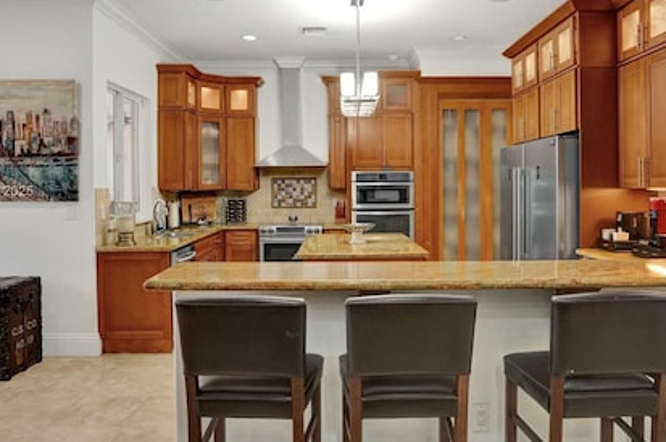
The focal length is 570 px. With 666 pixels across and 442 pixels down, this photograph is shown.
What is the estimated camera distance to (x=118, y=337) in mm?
4628

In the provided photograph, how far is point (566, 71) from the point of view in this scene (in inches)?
165

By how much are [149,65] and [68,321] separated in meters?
2.61

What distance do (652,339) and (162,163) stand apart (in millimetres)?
5240

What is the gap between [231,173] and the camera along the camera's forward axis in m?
6.73

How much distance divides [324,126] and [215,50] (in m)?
1.51

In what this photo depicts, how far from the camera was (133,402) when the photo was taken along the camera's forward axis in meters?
3.65

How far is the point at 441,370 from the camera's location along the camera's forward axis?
1784 mm

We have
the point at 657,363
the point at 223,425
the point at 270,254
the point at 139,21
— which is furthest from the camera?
the point at 270,254

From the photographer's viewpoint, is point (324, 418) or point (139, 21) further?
point (139, 21)

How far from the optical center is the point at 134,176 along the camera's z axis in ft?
18.6

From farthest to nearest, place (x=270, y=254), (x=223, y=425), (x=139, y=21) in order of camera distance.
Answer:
1. (x=270, y=254)
2. (x=139, y=21)
3. (x=223, y=425)

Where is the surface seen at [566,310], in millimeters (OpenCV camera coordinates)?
(697, 265, 1702)

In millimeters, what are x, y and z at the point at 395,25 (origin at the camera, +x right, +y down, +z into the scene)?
(584, -1817, 5190)

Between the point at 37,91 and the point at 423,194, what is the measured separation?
386cm

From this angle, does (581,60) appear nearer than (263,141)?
Yes

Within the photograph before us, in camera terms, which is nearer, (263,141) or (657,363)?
(657,363)

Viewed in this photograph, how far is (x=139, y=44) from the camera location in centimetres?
537

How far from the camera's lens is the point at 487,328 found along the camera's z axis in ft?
7.50

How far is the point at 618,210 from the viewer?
163 inches

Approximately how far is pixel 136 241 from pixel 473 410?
3504mm

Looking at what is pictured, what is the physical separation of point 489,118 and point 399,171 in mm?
1153

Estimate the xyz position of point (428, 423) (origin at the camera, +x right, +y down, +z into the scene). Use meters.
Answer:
(0.38, 0.80, 2.30)
